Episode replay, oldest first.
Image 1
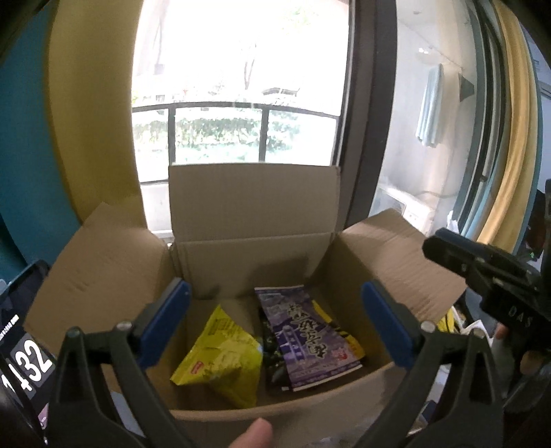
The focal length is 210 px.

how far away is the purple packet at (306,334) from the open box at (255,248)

~151 millimeters

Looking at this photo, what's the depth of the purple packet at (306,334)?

~265 millimeters

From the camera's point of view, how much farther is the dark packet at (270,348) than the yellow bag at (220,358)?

~63 millimeters

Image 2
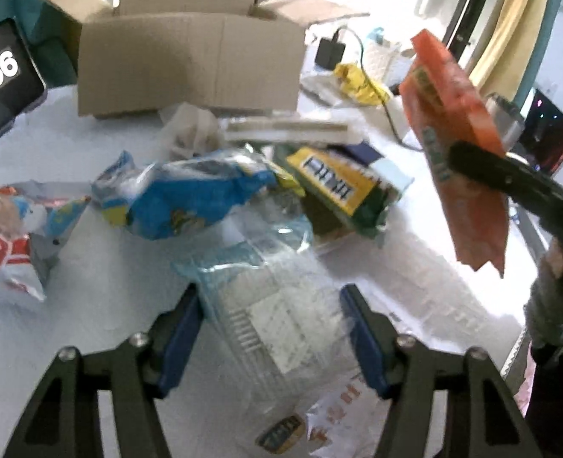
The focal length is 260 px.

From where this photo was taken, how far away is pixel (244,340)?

~90 millimeters

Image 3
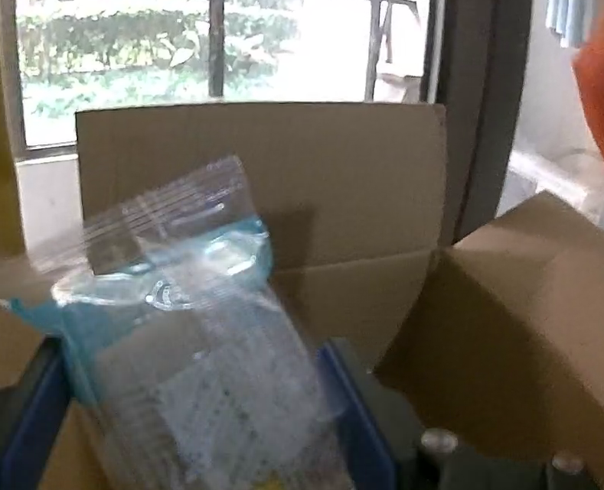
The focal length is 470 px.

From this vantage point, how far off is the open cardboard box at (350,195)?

~323 millimeters

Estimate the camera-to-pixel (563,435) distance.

~252 millimeters

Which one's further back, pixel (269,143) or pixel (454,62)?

pixel (454,62)

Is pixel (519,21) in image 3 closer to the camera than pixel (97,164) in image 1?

no

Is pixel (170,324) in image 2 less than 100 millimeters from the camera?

yes

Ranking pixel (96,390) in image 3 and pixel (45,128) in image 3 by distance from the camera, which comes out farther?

pixel (45,128) in image 3

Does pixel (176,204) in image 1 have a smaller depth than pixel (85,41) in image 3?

yes

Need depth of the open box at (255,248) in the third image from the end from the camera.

~324 millimeters

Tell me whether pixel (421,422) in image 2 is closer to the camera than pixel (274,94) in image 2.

yes

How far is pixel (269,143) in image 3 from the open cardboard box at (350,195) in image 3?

~70 millimeters

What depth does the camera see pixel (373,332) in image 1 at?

~243 millimeters

